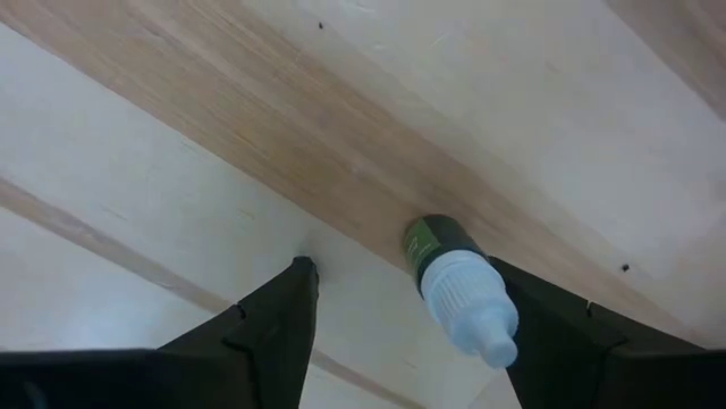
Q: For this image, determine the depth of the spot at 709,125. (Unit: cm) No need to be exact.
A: Roughly 11 cm from the viewpoint.
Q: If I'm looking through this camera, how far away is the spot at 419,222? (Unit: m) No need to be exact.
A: The spot at 419,222 sits about 0.11 m away.
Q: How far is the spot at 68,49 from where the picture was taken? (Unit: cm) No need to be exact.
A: Around 9 cm.
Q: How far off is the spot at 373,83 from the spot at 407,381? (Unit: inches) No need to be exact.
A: I'd say 4 in.
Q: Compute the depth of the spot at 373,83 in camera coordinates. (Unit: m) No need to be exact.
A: Roughly 0.10 m.
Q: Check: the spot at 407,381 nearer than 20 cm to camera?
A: yes
